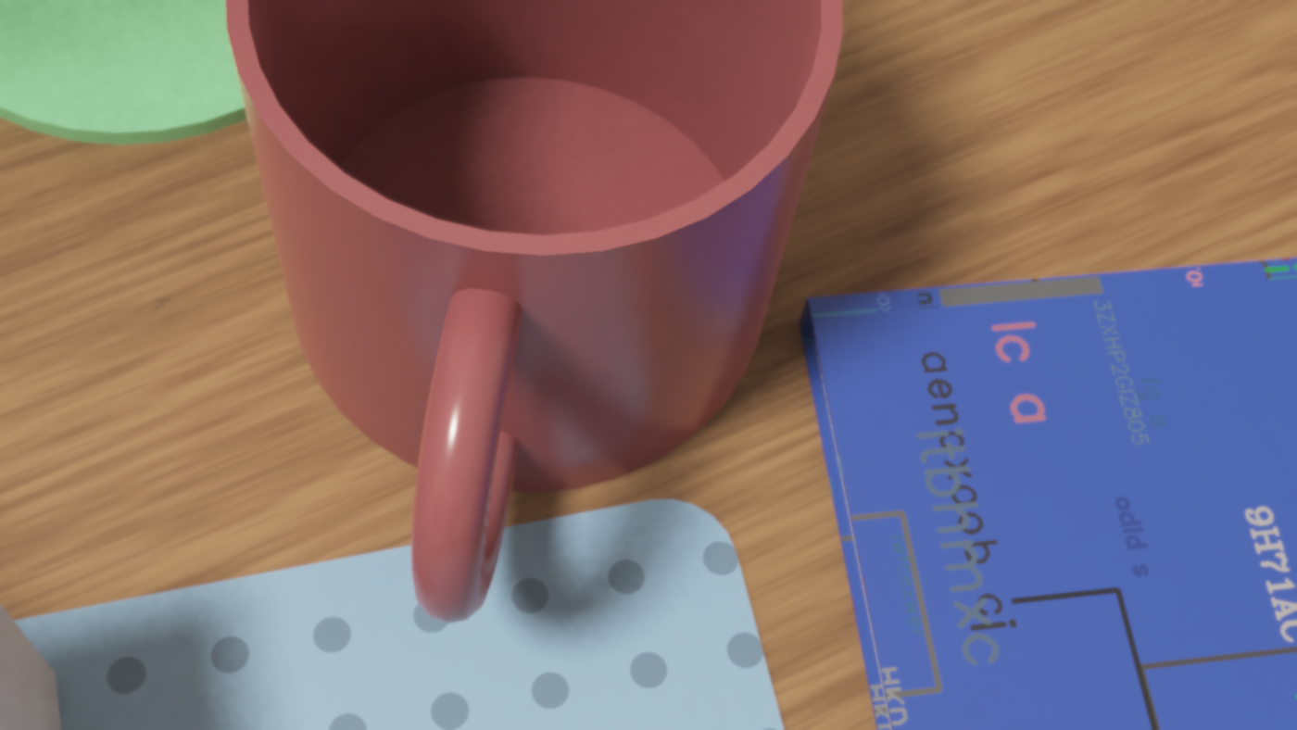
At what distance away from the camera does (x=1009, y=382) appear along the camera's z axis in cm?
30.1

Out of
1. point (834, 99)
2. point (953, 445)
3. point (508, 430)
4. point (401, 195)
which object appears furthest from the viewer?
point (834, 99)

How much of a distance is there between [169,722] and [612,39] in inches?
5.51

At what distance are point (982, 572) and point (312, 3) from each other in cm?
14.1

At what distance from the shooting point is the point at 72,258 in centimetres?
31.0

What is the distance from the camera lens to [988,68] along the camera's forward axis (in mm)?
344

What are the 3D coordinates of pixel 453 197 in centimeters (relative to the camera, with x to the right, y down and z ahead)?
(-3.5, -3.0, 31.6)

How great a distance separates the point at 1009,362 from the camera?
0.30 m

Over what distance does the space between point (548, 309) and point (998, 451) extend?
3.74 inches

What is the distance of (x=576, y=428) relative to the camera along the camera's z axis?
0.27 m

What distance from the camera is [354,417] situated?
0.29m

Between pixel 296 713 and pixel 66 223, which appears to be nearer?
pixel 296 713

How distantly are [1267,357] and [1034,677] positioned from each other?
7.6 centimetres

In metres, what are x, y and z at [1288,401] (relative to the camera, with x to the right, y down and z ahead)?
(0.111, 0.006, 0.303)

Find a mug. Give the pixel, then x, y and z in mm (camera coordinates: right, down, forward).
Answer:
[537,163], at (-20, -37, 321)

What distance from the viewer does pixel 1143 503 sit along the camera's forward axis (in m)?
0.29

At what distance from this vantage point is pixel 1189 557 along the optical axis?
289 millimetres
